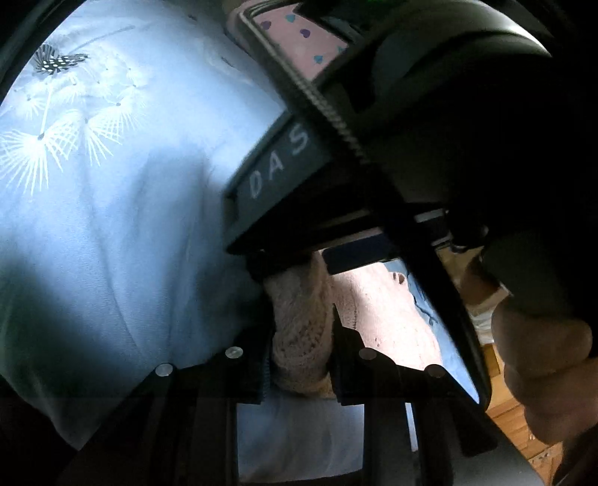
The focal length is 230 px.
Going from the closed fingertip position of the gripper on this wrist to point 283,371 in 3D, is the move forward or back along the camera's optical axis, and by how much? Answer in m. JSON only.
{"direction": "back", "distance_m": 0.047}

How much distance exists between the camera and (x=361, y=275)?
24.3 centimetres

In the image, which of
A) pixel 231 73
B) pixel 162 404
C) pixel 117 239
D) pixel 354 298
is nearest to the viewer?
pixel 162 404

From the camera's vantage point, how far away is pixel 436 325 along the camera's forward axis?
62.7 centimetres

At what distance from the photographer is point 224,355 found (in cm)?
7.5

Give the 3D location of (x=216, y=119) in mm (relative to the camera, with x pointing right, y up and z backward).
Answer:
(-77, 123, -181)

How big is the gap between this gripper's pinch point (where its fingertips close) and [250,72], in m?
0.555

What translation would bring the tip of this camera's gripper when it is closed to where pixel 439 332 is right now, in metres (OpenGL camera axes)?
(0.465, -0.237, -0.487)

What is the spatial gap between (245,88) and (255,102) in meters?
0.046

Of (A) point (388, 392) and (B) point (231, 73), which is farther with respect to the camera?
(B) point (231, 73)

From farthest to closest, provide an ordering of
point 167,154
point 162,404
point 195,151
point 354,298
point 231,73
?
point 231,73 > point 354,298 > point 195,151 > point 167,154 > point 162,404

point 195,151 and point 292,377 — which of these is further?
point 195,151

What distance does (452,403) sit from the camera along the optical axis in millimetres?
48

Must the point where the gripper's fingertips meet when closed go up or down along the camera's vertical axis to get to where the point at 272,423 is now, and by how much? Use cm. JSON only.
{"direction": "down", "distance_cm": 4.9}

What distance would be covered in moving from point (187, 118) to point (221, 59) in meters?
0.319

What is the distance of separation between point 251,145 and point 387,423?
0.237 metres

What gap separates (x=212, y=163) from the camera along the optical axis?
0.145 metres

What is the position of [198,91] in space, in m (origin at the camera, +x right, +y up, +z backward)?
(-0.103, 0.163, -0.179)

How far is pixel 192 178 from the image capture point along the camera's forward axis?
122 mm

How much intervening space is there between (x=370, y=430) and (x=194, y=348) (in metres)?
0.072

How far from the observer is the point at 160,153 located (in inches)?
4.19

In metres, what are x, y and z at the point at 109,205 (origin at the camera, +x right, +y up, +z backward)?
(-0.077, 0.018, -0.069)

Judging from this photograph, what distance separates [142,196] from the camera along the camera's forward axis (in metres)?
0.086

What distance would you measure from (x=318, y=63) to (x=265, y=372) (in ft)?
2.846

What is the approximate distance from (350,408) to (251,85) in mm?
494

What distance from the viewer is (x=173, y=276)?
86 millimetres
